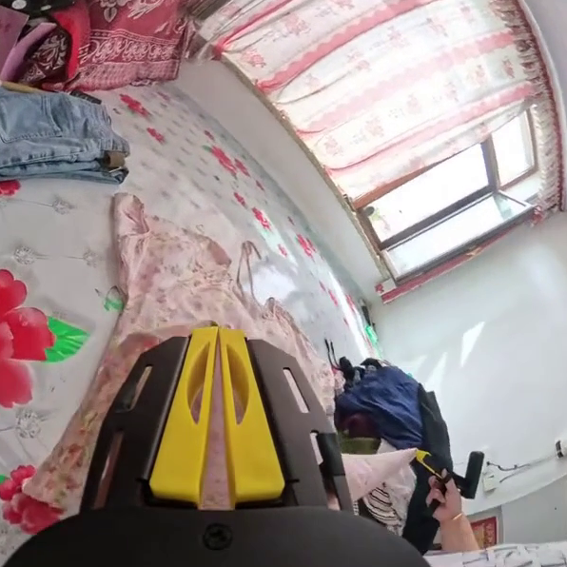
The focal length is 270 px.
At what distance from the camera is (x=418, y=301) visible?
2641 mm

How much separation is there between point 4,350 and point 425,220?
119.16 inches

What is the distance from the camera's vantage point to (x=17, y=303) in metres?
0.23

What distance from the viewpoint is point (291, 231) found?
1.70 meters

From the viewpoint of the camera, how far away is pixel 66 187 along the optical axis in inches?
15.18

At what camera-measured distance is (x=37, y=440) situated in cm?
17.2

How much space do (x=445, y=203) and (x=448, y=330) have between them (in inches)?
47.45

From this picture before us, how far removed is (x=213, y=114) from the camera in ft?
4.89

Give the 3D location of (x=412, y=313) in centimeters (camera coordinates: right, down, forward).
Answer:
(133.2, 26.0, 262.5)

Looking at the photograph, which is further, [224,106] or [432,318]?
[432,318]

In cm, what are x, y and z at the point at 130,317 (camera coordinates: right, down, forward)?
(-23.9, 4.8, 37.2)

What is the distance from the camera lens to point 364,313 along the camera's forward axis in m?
2.73

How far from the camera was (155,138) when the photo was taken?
0.82m

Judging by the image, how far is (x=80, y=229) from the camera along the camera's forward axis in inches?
14.77

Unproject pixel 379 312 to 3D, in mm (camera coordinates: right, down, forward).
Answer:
(1050, 285, 2868)

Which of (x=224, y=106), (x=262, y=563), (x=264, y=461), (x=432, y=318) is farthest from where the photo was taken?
(x=432, y=318)

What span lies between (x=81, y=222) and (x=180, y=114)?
3.580 feet

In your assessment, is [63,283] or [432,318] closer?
[63,283]

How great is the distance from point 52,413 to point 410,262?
111.53 inches

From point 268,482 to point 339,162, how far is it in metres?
2.11

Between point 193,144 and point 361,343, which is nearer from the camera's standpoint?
point 193,144

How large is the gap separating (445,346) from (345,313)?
3.768 ft

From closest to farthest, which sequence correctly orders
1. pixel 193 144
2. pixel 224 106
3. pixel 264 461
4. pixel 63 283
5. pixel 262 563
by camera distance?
pixel 262 563
pixel 264 461
pixel 63 283
pixel 193 144
pixel 224 106
